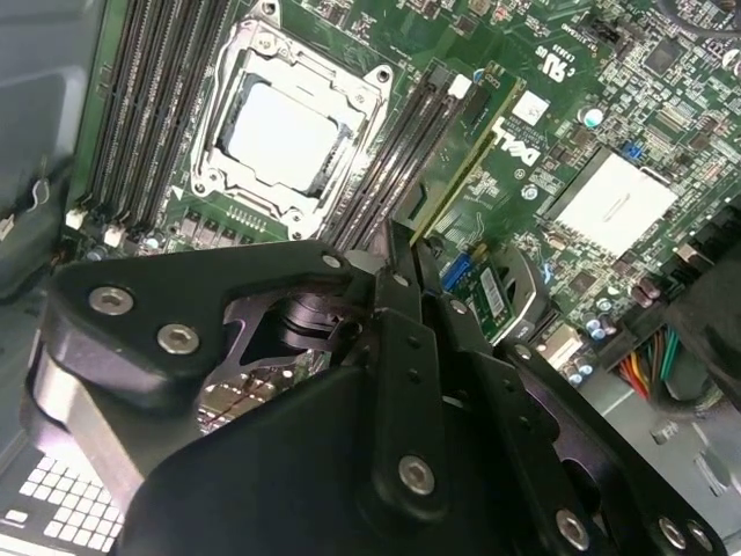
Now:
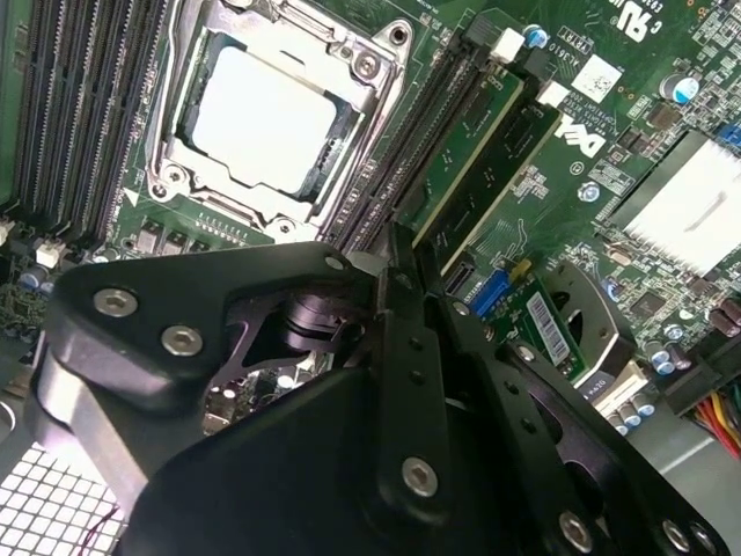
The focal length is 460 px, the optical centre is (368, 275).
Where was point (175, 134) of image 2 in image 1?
[215, 145]
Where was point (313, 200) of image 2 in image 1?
[318, 196]
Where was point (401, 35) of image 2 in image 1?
[385, 75]
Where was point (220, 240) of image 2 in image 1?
[245, 227]
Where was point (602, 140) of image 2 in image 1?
[538, 153]
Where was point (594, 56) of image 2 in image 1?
[527, 91]
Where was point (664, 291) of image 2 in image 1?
[594, 271]
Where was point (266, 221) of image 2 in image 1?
[282, 212]
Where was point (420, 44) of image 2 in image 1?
[399, 82]
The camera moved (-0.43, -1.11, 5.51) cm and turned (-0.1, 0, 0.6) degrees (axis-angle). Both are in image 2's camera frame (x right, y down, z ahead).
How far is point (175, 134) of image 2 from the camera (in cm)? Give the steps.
Same point in image 1: (215, 145)
Lens distortion: small
Without the rotation = (215, 145) rotated by (0.1, 0, -0.6) degrees = (214, 146)
Shift in x = 214 - 175 = 39 px
Pixels from centre = 214 - 368 = -154 px
Depth = (focal length × move right - pixels from centre × move ahead) / shift = (460 × (-0.43) - (-154) × 5.51) / 39 = (-197.8 - (-848.54)) / 39 = 650.74 / 39 = 16.7 cm
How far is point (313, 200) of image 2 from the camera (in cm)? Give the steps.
Same point in image 1: (318, 196)
Lens distortion: small
Without the rotation = (318, 196) rotated by (0.1, 0, -0.6) degrees = (317, 196)
Shift in x = 317 - 313 = 4 px, too small to triangulate
Depth ≈ 18.0 cm
